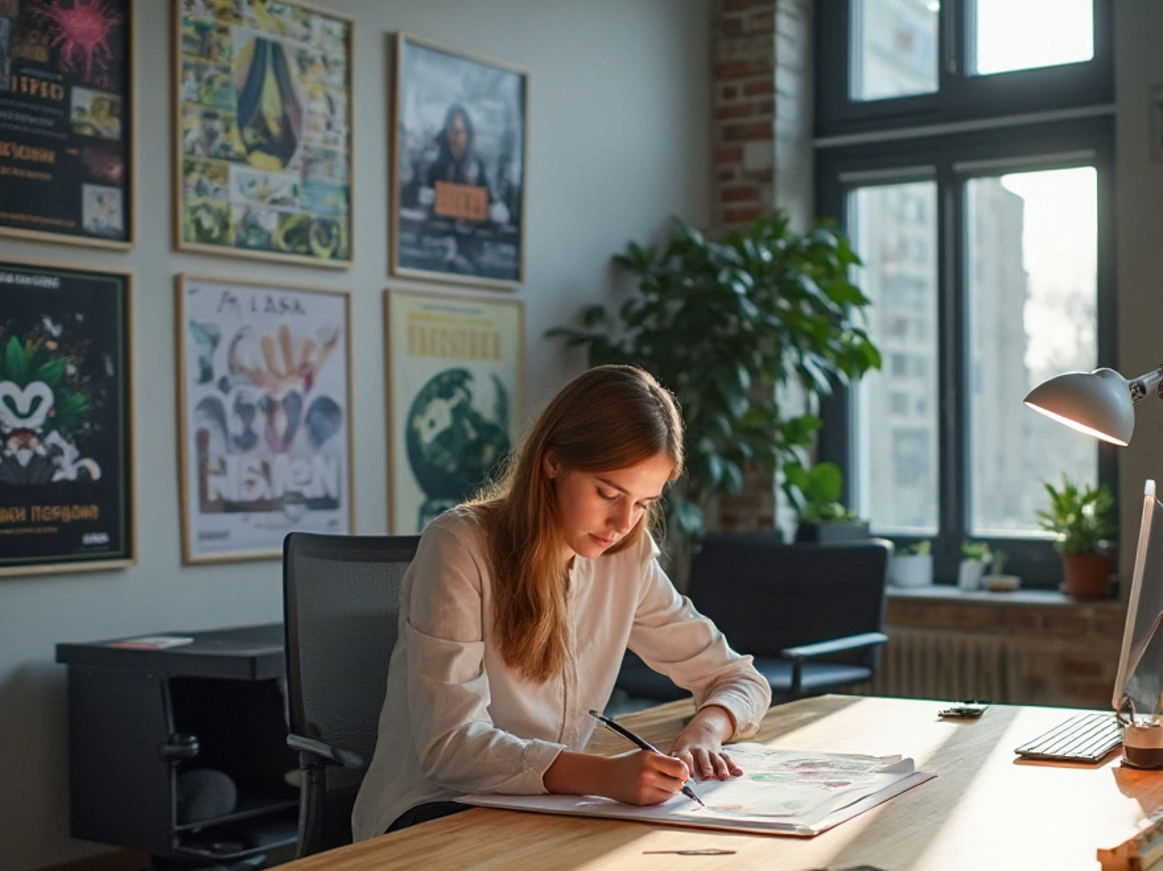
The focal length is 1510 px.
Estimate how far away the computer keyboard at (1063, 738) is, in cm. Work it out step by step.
Edge pixels: (1017, 747), (1120, 747)
Real span ≈ 14.8 cm
Span in the image = 1120 - 1017 = 103 px
Depth = focal length · real span / span in the image = 1510 · 14.8 / 103 = 217.0 cm
